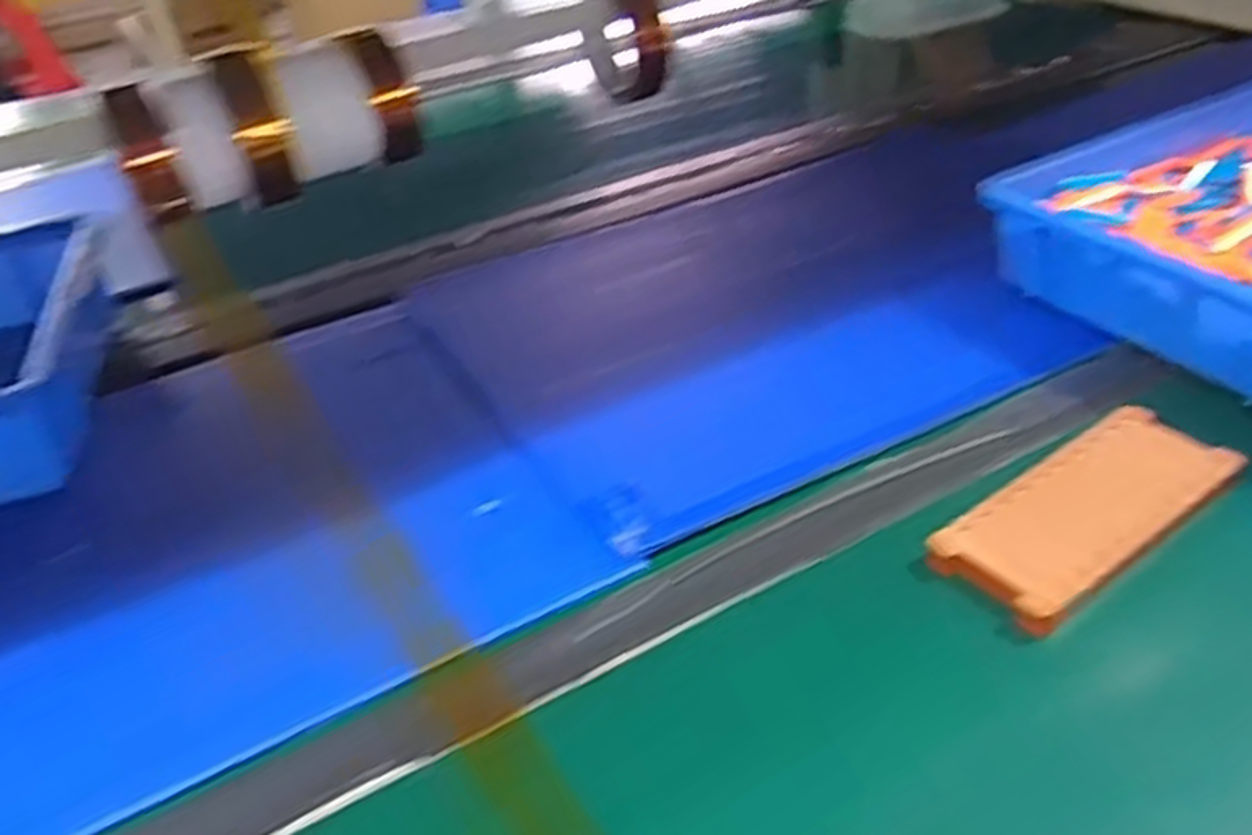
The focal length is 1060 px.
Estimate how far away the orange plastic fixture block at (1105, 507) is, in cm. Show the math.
Opposite edges: (925, 558), (1246, 459)
Actual size ~ 17.9 cm
Size in pixels = sqrt((1246 - 925)**2 + (558 - 459)**2) = 336 px
Depth = focal length * actual size / size in pixels = 1060 * 17.9 / 336 = 56.5 cm
